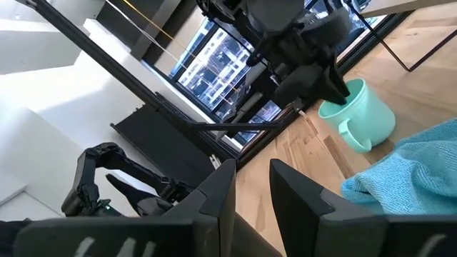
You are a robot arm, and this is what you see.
**Looking at this image, which object is closer to the gripper's fingertips: the teal cloth at x=407, y=185 or the light turquoise mug?**
The teal cloth.

**Taking the teal cloth at x=407, y=185 as the reference, is the handle farther or closer from the camera's point of view?**
Farther.

**From the camera's perspective, does the handle sit right or left of the hand?**
Right.

